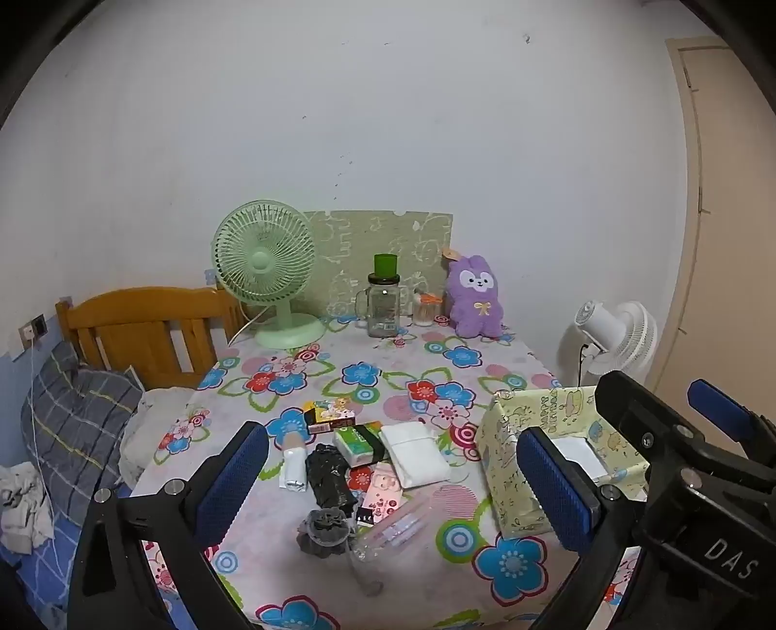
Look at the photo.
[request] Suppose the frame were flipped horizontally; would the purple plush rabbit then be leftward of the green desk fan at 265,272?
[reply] Yes
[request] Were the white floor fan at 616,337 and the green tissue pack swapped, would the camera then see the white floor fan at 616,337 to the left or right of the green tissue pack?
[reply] Left
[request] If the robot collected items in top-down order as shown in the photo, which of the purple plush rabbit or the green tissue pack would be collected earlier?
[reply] The purple plush rabbit
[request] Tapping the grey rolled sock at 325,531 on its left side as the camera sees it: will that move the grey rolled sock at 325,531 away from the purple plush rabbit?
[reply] No
